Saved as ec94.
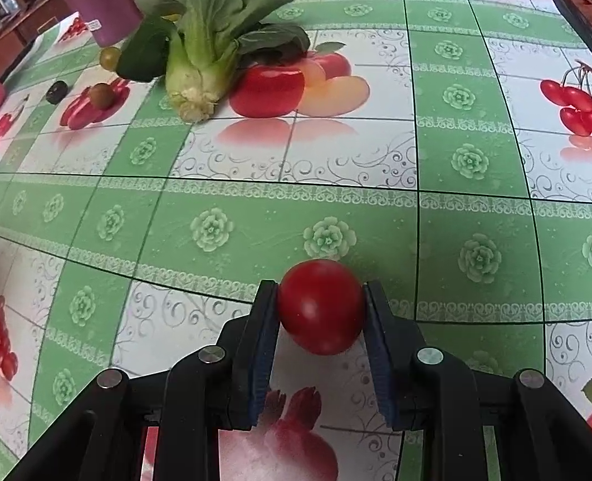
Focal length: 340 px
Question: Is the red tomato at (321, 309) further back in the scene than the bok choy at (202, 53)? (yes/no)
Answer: no

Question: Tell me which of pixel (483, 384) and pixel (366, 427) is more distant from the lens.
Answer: pixel (366, 427)

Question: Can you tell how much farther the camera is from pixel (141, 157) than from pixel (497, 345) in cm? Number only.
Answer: 8.2

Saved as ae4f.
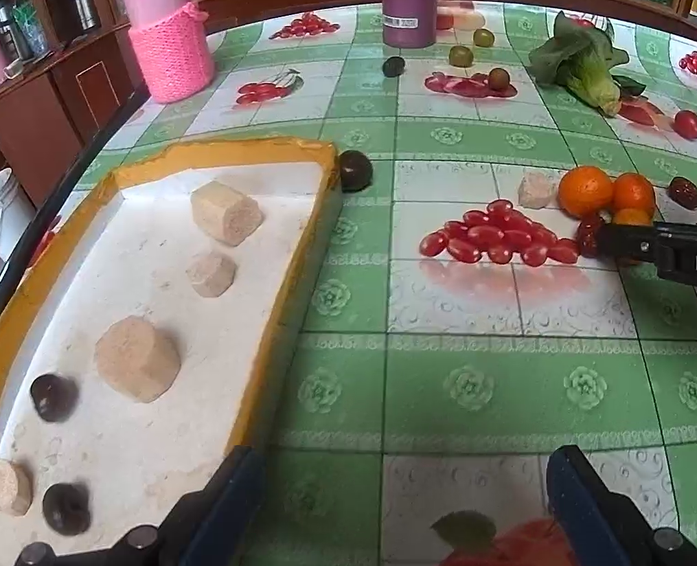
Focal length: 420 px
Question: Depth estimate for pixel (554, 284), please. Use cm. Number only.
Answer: 20.9

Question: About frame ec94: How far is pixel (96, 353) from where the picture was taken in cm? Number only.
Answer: 14.8

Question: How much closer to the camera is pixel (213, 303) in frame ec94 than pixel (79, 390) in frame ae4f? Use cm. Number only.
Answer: 5.2

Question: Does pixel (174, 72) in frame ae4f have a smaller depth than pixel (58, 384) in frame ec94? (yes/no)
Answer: no

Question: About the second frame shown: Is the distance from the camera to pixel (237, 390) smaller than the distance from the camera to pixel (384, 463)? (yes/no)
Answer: no

